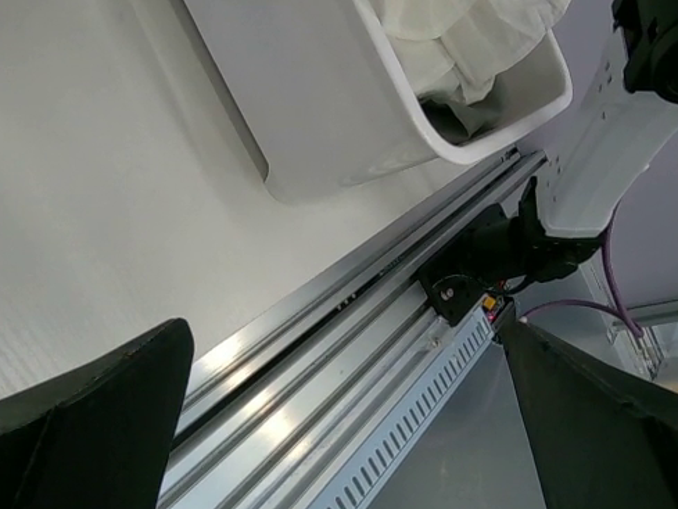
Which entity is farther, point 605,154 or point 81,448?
point 605,154

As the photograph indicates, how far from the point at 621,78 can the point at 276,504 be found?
13.78 inches

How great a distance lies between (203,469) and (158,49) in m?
0.295

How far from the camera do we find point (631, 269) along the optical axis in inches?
31.88

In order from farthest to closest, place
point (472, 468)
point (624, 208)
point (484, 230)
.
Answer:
1. point (624, 208)
2. point (484, 230)
3. point (472, 468)

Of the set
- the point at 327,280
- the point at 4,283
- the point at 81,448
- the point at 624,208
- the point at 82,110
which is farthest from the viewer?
the point at 624,208

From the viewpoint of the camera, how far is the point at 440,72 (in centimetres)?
37.4

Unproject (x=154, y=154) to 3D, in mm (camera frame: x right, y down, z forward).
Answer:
(-126, -68, 375)

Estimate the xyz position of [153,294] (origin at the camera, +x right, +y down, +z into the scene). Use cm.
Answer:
(-11.8, 2.6, 34.9)

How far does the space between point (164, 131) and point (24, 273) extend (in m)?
0.138

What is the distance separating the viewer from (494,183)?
71.5cm

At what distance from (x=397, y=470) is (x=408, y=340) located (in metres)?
0.115

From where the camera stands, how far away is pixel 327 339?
0.438m

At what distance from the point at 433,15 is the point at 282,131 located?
0.129 m

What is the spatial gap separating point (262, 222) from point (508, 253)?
0.257 m

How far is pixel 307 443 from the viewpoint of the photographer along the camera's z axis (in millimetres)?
396

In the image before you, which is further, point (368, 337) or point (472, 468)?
point (472, 468)

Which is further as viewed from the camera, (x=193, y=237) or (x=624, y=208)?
(x=624, y=208)

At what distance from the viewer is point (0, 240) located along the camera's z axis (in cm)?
29.9

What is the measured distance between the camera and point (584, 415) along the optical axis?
0.329 ft

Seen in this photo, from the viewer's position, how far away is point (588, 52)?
0.726m

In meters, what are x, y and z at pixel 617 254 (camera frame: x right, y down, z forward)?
(0.431, 0.000, 0.815)

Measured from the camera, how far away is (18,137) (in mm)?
319
